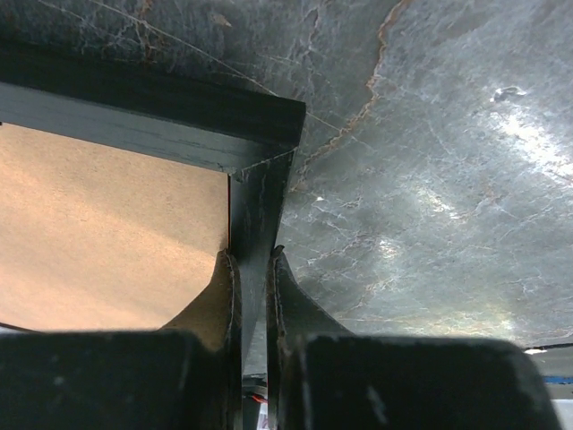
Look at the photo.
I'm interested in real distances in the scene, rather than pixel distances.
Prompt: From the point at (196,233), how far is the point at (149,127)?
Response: Between the point at (196,233) and the point at (149,127), the distance is 70 millimetres.

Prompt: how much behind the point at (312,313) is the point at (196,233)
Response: Depth-wise, the point at (196,233) exceeds the point at (312,313) by 73 millimetres.

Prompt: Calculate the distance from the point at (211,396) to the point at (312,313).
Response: The point at (312,313) lies at a distance from the point at (211,396) of about 40 millimetres.

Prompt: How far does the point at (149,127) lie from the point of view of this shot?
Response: The distance from the camera to the point at (149,127) is 97 millimetres.

